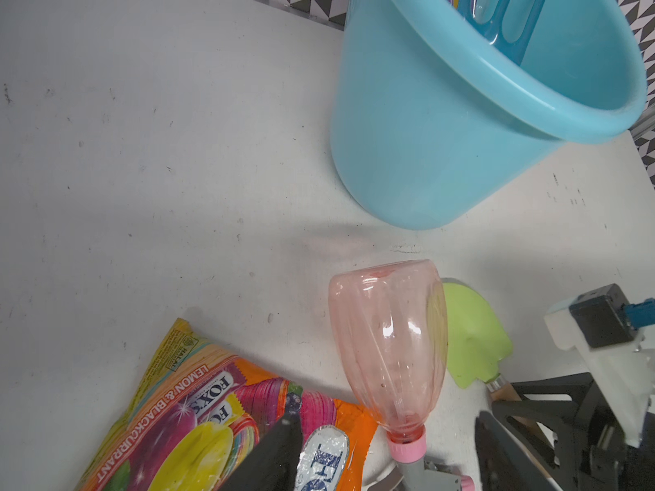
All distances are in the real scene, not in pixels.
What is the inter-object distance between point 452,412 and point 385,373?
113 millimetres

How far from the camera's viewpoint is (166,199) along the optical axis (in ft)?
0.826

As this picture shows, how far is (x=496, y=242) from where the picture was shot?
1.049ft

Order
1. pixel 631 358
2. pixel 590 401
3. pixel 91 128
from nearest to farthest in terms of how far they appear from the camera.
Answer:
pixel 631 358 < pixel 590 401 < pixel 91 128

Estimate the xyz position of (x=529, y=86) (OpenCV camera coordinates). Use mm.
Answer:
(89, -66, 113)

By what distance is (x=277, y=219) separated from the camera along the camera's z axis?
0.873ft

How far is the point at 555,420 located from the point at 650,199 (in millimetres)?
587

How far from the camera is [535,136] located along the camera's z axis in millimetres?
138

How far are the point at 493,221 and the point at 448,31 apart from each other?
0.915ft

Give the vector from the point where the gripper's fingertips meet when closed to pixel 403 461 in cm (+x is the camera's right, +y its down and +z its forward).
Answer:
(4.2, 9.8, 10.3)

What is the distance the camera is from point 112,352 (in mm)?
207

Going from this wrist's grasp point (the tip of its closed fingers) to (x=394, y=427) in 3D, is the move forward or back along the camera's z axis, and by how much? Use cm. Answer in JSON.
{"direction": "forward", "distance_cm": 10.0}

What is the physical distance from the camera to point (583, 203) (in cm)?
39.5

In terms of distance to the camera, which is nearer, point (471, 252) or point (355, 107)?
point (355, 107)

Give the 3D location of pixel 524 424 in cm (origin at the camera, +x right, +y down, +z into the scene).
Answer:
(17.0, 14.5, 20.9)

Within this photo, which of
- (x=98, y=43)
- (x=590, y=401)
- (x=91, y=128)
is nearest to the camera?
(x=590, y=401)

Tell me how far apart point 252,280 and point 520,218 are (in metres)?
0.350

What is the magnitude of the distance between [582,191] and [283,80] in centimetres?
48.7

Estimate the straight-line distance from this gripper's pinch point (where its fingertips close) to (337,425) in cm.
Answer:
12.5

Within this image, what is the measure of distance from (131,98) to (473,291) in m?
0.370

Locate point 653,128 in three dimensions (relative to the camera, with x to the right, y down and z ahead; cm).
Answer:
(71.8, -24.9, 51.9)

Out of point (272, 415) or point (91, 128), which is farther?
point (91, 128)

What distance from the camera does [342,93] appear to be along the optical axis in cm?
21.9

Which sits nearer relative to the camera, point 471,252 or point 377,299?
point 377,299

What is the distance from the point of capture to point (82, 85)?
27.3 centimetres

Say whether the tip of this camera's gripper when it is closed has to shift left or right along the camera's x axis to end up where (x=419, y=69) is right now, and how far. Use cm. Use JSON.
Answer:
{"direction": "right", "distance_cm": 3.4}

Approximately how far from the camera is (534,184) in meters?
0.380
